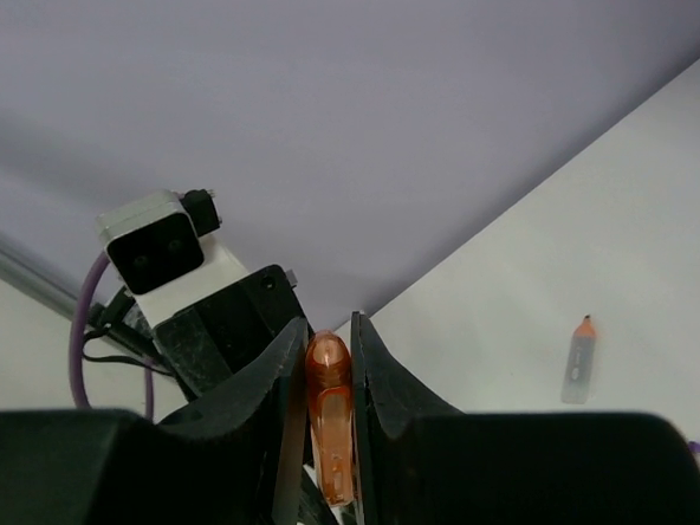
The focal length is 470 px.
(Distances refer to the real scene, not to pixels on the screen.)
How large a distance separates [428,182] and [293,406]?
65.8 cm

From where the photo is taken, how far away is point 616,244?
559 millimetres

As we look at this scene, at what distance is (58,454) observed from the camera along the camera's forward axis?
0.032 metres

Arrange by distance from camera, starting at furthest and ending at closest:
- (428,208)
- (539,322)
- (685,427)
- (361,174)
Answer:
(428,208), (361,174), (539,322), (685,427)

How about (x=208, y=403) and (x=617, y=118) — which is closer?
(x=208, y=403)

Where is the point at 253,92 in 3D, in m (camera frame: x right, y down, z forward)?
(-0.126, -0.222, 0.611)

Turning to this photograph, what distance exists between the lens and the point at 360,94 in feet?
2.087

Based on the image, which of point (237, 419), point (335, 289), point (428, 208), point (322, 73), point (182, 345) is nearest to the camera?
point (237, 419)

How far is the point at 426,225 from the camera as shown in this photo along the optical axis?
29.82 inches

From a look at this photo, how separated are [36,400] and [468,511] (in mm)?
848

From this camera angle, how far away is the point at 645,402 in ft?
1.406

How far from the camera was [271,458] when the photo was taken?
0.072 metres

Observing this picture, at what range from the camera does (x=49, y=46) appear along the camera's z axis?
53.6 cm

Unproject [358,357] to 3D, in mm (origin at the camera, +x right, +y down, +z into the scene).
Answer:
(2, 21, 105)

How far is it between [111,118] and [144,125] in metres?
0.040

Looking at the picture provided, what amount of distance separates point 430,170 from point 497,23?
8.42 inches

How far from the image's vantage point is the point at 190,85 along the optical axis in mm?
590

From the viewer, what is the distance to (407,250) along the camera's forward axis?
0.776 metres

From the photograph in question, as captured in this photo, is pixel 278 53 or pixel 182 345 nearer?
pixel 182 345

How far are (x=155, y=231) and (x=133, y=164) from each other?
1.530ft

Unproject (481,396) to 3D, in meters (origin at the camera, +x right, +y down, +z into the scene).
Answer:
(0.155, 0.158, 0.549)

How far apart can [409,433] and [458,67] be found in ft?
2.244

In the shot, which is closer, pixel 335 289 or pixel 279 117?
pixel 279 117
